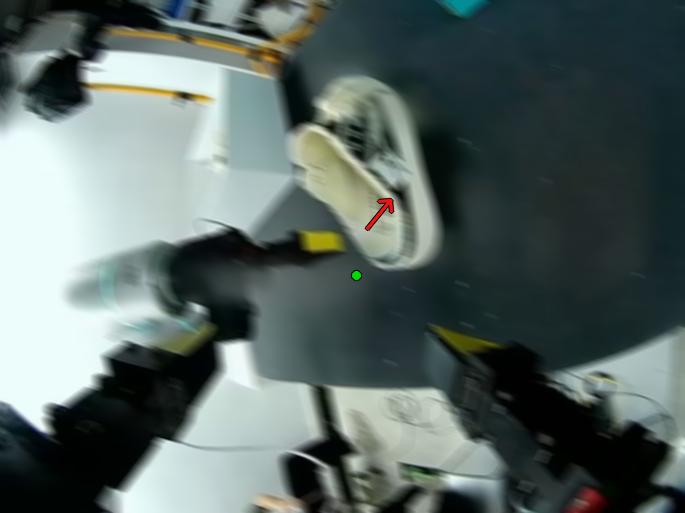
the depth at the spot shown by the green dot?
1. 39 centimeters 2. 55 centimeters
1

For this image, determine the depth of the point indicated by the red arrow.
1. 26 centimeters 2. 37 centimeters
1

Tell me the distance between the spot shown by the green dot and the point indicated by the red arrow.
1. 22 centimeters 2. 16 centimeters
2

